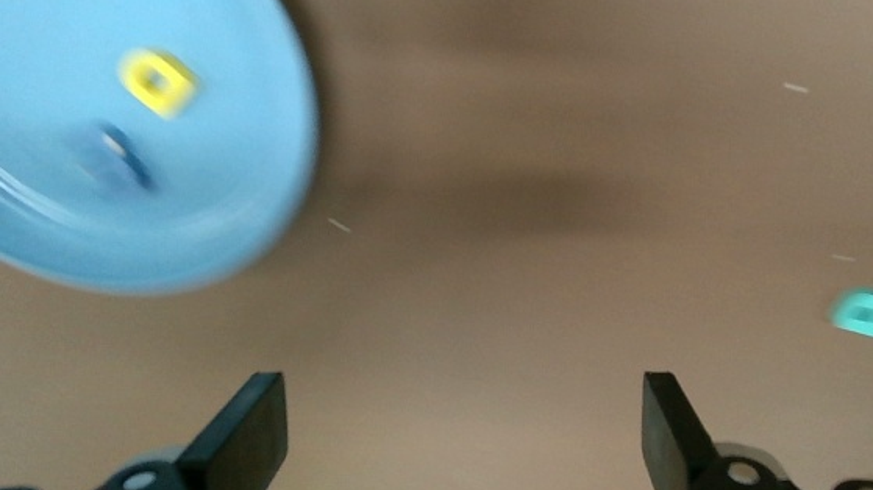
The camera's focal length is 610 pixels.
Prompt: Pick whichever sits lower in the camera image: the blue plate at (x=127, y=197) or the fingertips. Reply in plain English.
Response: The fingertips are lower in the camera image.

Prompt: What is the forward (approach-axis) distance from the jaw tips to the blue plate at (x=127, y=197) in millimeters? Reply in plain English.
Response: The forward distance from the fingertips along the gripper's pointing direction to the blue plate at (x=127, y=197) is 133 mm.

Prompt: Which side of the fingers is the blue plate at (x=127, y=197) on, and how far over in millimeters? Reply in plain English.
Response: The arm's lateral step to align the jaws with the blue plate at (x=127, y=197) is 175 mm to the left.

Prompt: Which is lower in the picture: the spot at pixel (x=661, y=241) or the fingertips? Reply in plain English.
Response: In the picture, the fingertips appear lower than the spot at pixel (x=661, y=241).

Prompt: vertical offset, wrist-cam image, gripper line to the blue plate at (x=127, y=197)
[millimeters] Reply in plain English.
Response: According to the wrist camera, the blue plate at (x=127, y=197) sits relative to the claw's center line at 31 mm up.

